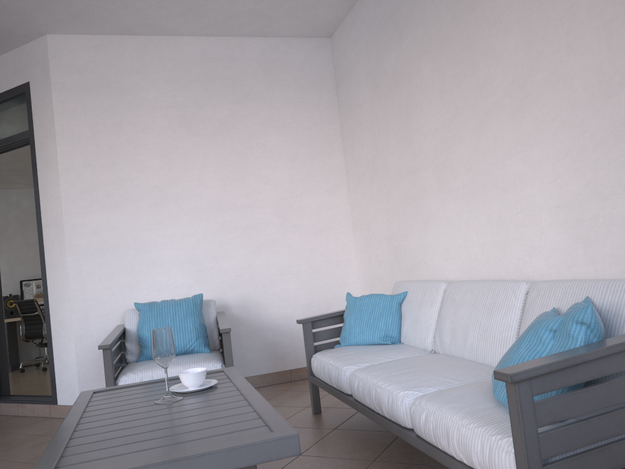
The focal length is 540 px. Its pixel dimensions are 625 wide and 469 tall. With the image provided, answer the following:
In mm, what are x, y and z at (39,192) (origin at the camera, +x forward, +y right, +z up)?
(4170, -2099, 327)

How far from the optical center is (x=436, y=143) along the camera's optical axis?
3.25 metres

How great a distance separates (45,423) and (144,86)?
8.71 feet

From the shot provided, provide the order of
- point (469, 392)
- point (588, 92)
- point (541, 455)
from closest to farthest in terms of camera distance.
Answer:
point (541, 455) < point (469, 392) < point (588, 92)

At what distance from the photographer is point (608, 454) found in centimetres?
150

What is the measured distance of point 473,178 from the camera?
292 centimetres

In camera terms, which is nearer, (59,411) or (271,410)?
(271,410)

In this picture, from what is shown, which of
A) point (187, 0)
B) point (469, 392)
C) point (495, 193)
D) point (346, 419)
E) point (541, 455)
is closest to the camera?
point (541, 455)

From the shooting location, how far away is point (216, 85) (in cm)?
446

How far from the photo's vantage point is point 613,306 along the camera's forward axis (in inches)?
72.0

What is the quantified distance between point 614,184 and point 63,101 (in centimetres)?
376

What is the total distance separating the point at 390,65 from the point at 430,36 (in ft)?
1.82

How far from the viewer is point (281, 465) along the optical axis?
2595mm

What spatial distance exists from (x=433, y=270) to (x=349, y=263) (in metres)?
1.31

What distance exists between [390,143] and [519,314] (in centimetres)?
185

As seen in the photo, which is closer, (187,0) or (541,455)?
(541,455)

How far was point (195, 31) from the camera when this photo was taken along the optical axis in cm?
435

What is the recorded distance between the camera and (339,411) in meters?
3.41

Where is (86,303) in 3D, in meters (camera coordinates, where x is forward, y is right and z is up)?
(4.04, -1.69, -0.51)

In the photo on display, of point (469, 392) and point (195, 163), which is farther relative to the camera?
point (195, 163)

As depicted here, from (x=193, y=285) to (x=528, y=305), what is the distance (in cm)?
274

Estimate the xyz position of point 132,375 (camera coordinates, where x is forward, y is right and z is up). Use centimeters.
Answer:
(334, -111, -87)

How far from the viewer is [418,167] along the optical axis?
349cm
